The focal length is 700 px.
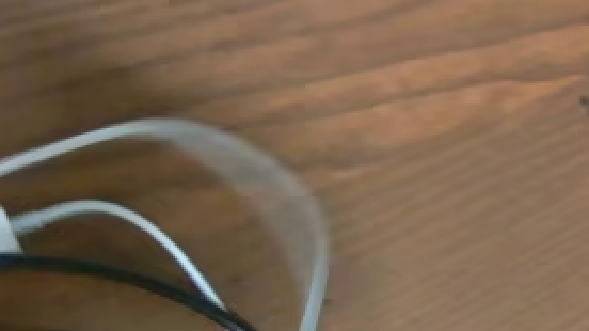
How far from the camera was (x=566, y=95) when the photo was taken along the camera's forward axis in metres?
0.269

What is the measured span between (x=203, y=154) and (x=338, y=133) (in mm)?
47

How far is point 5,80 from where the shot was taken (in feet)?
0.768

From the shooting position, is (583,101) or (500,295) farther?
(583,101)

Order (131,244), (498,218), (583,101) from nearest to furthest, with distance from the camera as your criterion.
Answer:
(131,244) → (498,218) → (583,101)

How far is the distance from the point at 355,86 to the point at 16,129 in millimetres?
112

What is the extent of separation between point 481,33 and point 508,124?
0.127ft

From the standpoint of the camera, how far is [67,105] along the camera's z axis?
0.769 ft

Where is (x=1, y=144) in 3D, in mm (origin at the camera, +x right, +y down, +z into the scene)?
(-89, -6, 227)

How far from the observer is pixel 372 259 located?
0.234 metres

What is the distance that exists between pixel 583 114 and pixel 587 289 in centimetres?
7.1

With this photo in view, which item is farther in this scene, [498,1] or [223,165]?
[498,1]

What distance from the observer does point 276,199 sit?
235mm

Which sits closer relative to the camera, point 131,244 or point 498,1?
point 131,244

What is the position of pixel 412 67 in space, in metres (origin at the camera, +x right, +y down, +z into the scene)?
(0.045, -0.036, 0.261)

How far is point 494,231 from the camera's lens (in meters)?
0.245

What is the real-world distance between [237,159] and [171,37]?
1.89 inches

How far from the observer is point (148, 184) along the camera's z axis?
0.230m

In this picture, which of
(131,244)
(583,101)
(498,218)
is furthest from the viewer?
(583,101)

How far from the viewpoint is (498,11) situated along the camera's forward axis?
0.276 m

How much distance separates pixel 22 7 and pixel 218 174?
8.3 cm

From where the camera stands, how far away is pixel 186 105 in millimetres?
241

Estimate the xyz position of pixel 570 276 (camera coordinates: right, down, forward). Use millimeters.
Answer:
(102, 41, 244)
